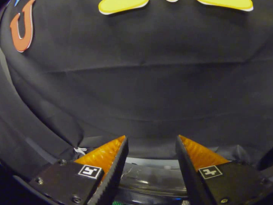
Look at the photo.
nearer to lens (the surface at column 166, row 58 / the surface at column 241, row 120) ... The surface at column 166, row 58
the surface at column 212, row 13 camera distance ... 16 centimetres
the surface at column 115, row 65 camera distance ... 35 centimetres
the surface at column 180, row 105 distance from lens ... 41 centimetres
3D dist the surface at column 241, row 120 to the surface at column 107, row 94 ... 60 centimetres
